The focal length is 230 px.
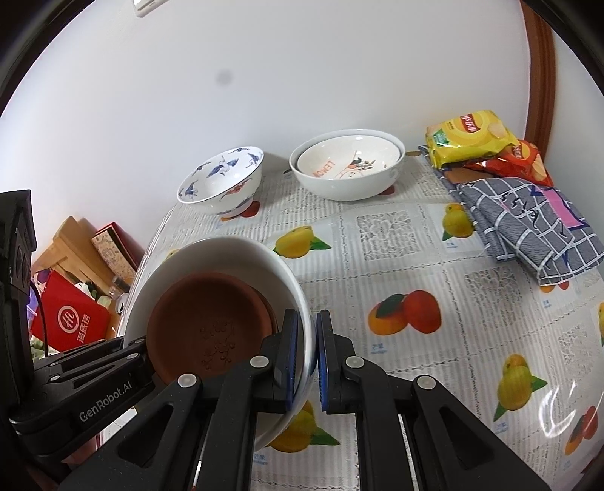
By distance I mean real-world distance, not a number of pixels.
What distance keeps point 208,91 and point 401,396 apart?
0.525m

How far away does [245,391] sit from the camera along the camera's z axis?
0.201ft

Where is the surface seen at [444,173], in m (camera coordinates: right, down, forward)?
(0.252, -0.155, 0.356)

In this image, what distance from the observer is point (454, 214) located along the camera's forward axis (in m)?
0.296

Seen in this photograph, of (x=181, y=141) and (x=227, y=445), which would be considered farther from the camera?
(x=181, y=141)

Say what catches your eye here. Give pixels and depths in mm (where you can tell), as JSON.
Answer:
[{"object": "white bowl", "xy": [211, 253], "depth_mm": 136}, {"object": "folded checked cloth", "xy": [529, 227]}, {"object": "blue-patterned bowl", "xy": [223, 181], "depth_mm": 463}]

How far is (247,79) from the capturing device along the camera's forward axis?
13.32 inches

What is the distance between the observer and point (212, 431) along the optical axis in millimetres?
44

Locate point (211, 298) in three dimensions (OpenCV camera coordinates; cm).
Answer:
(-5.5, 2.3, 12.4)

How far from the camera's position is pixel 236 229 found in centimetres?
39.3

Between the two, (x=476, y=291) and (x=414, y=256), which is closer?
(x=476, y=291)

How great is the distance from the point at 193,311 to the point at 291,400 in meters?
0.085

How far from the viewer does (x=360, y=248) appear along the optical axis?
306mm

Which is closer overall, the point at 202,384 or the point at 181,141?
the point at 202,384

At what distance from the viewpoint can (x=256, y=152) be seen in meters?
0.410

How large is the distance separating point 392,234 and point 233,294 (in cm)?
24.9

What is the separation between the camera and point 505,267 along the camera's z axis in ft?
0.733

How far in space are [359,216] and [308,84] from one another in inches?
10.93
